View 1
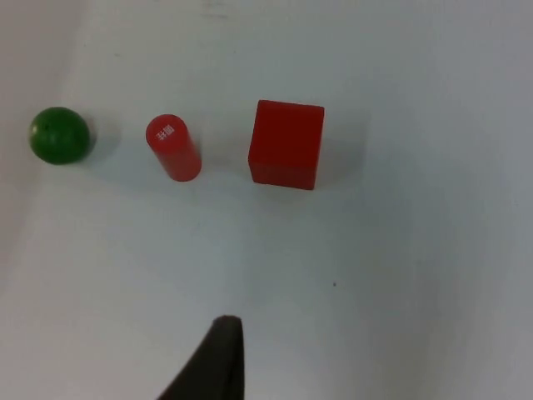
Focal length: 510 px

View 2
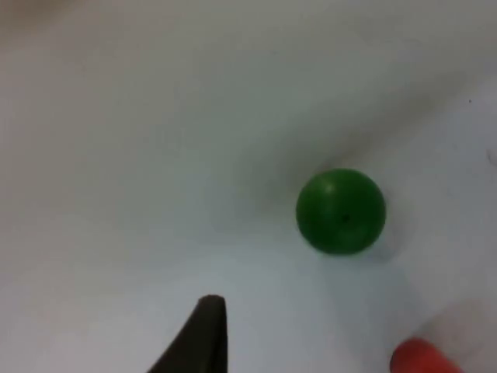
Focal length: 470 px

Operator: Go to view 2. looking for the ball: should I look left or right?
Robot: right
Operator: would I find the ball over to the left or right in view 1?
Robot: left
